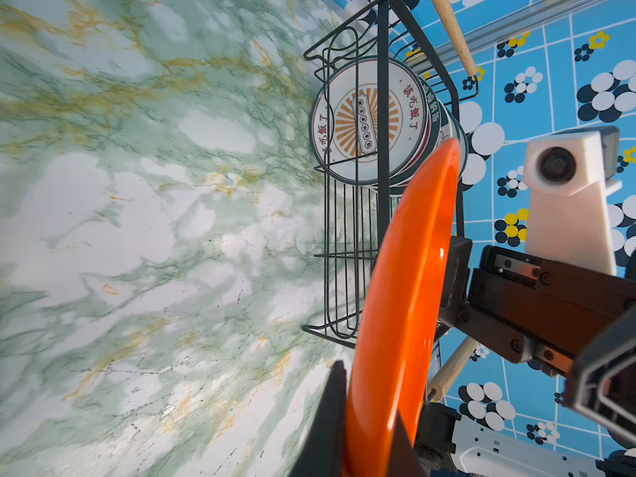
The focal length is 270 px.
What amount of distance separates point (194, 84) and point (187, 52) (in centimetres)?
3.1

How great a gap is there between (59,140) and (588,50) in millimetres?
863

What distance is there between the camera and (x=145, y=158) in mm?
268

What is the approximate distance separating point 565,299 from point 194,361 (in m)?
0.322

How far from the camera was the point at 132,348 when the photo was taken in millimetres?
263

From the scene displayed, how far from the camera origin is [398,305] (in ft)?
0.212

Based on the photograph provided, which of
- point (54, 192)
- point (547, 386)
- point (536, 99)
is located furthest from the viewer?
point (547, 386)

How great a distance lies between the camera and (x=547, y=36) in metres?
0.520

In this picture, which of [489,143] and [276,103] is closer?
[276,103]

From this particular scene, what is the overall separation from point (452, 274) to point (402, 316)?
0.147 m

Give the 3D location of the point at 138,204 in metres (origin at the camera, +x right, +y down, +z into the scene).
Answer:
(-0.160, -0.030, 0.264)

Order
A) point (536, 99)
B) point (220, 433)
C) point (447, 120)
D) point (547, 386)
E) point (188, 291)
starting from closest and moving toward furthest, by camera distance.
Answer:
point (188, 291) → point (220, 433) → point (447, 120) → point (536, 99) → point (547, 386)

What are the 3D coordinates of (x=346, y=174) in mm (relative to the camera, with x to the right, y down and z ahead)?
(47, -95, 411)

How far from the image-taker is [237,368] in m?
0.333

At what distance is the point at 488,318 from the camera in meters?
0.178

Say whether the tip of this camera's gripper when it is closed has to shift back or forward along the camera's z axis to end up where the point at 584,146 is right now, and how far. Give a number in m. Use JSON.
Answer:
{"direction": "forward", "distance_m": 0.025}

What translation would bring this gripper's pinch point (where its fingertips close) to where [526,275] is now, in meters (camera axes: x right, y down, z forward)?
(0.127, -0.022, 0.067)

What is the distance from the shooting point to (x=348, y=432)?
0.215 feet

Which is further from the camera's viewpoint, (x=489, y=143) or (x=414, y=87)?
(x=489, y=143)

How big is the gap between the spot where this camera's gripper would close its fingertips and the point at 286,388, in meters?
0.327

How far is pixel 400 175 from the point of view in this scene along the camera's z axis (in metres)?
0.387

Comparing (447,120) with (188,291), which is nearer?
(188,291)

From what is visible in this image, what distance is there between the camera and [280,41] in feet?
1.251

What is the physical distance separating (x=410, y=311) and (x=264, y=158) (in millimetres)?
333

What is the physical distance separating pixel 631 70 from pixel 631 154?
156 mm

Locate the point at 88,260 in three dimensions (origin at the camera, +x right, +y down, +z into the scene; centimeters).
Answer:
(-18.2, 1.5, 24.1)

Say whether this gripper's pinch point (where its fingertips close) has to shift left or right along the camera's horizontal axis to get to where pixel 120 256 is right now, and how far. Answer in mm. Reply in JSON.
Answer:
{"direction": "left", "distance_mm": 181}
